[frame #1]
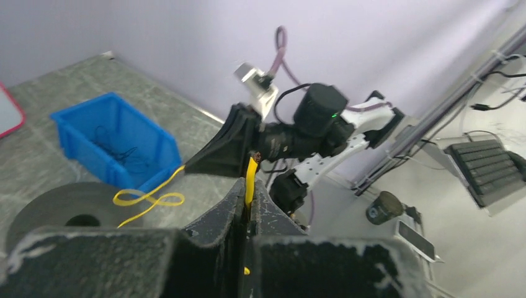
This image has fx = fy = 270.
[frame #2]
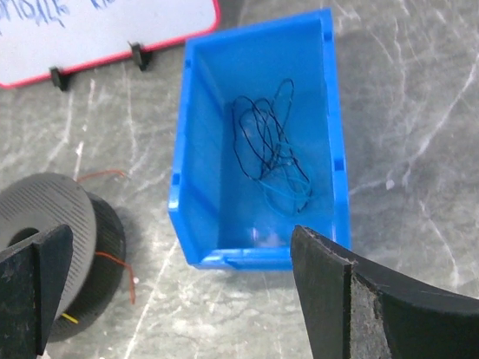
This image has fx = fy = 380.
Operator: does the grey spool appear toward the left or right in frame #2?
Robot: Left.
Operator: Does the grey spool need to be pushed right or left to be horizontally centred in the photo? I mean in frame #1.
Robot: Right.
